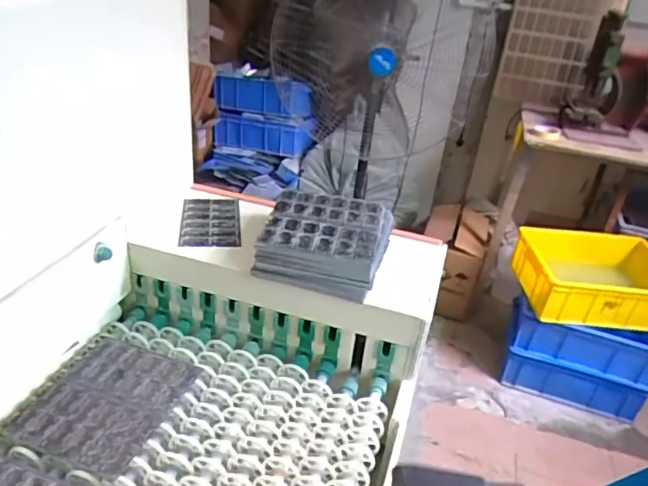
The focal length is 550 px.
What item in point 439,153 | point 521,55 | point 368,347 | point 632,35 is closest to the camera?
point 368,347

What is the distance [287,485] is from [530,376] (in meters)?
1.613

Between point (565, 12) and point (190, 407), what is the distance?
1.963 m

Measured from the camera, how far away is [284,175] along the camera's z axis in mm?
2673

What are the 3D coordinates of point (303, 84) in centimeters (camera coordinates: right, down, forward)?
(-8.8, -68.1, 234.6)

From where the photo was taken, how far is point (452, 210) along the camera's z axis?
2309 millimetres

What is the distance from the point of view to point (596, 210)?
2496mm

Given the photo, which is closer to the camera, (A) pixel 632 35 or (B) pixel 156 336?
(B) pixel 156 336

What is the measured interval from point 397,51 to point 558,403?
1.369 metres

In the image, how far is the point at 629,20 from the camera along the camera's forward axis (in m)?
1.745

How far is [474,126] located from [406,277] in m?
1.607

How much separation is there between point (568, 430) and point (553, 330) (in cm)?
37.3

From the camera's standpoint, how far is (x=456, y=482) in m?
0.434

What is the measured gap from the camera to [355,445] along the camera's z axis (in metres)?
0.618

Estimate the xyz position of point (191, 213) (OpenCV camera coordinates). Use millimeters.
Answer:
(-202, -45, 834)

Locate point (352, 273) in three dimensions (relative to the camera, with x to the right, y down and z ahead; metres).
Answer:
(0.034, 0.037, 0.657)

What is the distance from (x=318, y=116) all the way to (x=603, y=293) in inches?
45.15

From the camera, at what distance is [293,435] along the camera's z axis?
0.622 metres

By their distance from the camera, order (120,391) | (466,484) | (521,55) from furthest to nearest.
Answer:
1. (521,55)
2. (120,391)
3. (466,484)

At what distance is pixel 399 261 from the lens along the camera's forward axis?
862 mm

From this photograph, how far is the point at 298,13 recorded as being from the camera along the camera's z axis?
1.895 meters

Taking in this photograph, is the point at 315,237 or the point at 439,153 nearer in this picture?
the point at 315,237

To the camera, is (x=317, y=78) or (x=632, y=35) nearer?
(x=632, y=35)
